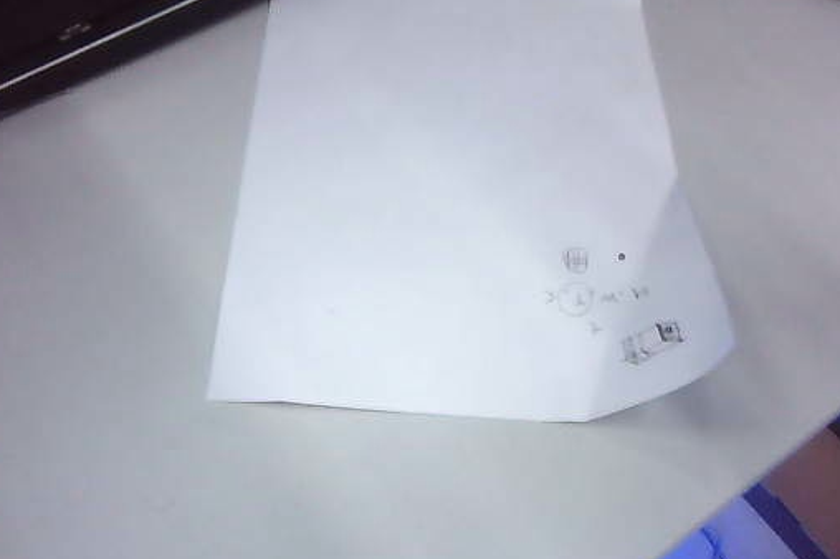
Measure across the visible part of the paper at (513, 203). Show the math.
Real size ~ 20.5 cm
Endpoints: (240, 203), (685, 203)
Size in pixels = 685 - 240 = 445 px
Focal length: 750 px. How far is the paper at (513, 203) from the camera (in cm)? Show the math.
Depth = focal length * real size / size in pixels = 750 * 20.5 / 445 = 34.6 cm
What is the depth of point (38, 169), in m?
0.32
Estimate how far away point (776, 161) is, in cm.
37.7
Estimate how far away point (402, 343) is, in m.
0.30
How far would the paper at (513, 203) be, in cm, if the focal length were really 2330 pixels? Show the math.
Depth = focal length * real size / size in pixels = 2330 * 20.5 / 445 = 107.3 cm
